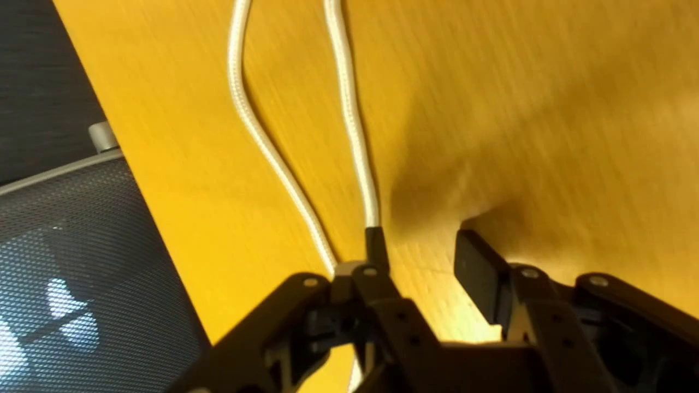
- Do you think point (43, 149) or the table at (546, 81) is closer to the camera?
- The table at (546, 81) is closer.
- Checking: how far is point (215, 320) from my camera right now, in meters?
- It's roughly 0.28 meters from the lens.
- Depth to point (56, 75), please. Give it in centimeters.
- Somewhere near 187 centimeters.
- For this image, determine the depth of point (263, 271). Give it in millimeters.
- It's about 240 millimeters away.
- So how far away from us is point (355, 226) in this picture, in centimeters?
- 20 centimeters.
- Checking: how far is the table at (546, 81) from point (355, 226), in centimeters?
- Roughly 10 centimeters.
